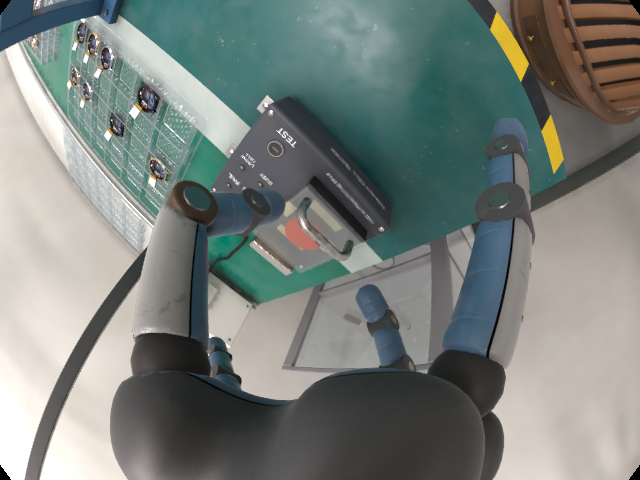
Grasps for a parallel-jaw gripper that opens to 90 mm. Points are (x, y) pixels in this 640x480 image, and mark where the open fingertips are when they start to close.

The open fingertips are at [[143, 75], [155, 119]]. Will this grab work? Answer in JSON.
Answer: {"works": true}

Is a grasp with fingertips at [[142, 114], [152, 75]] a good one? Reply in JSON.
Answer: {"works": true}

